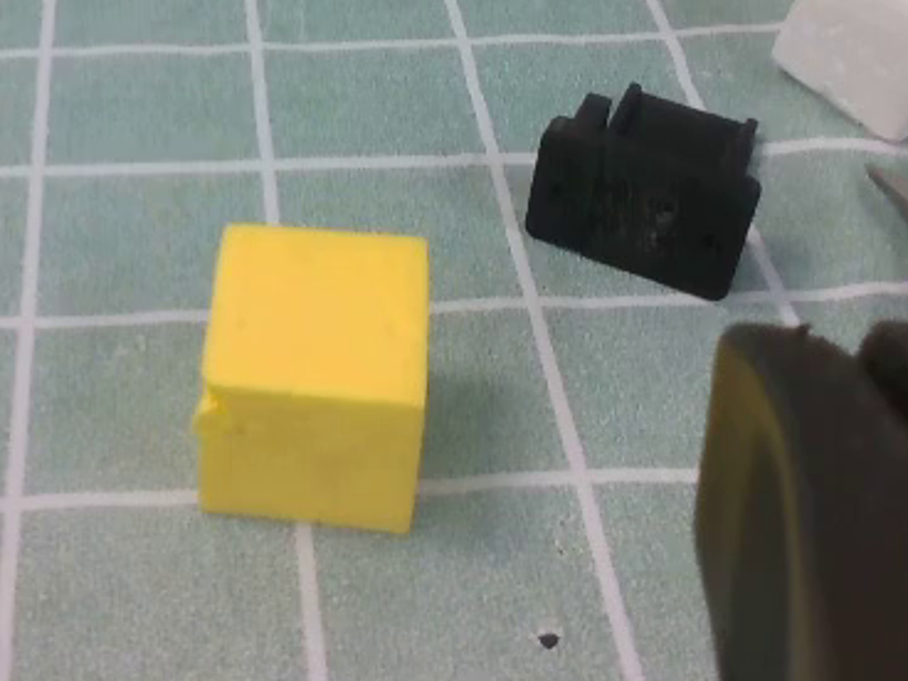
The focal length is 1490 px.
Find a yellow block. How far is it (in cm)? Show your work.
Pixel: (312, 405)
Endpoints: (298, 518), (329, 233)
Span in pixels = √((329 - 298)² + (518 - 233)²) = 287 px
Real span ≈ 4.7 cm
Distance from the camera = focal length × real span / span in pixels = 1490 × 4.7 / 287 = 24.4 cm
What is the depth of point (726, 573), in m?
0.11
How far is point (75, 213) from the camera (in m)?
0.30
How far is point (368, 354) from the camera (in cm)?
23.3
